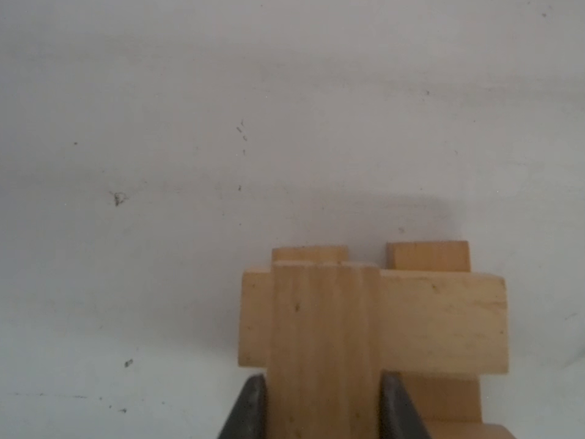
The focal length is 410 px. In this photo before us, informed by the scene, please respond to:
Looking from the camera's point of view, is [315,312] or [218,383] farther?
[218,383]

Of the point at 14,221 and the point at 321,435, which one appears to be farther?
the point at 14,221

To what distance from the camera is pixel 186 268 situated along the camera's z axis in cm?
15.1

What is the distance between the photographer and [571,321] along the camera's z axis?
0.140 meters

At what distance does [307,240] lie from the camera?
0.485 feet

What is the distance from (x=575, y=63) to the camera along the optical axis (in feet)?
0.468

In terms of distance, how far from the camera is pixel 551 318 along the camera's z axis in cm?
14.1

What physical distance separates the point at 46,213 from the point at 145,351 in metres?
0.058

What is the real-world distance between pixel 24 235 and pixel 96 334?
0.138 feet

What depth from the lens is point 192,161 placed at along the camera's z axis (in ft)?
0.497

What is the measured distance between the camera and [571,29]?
5.64 inches

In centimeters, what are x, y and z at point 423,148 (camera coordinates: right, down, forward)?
(4.8, -2.5, 14.6)

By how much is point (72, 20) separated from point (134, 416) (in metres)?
0.136

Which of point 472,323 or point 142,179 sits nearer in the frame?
point 472,323

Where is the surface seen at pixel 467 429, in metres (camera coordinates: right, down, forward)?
(0.051, 0.056, 0.123)

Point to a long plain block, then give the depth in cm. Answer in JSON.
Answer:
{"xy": [323, 318], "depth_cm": 9.0}

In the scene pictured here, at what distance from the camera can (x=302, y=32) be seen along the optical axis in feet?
0.494

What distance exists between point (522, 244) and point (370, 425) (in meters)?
0.092
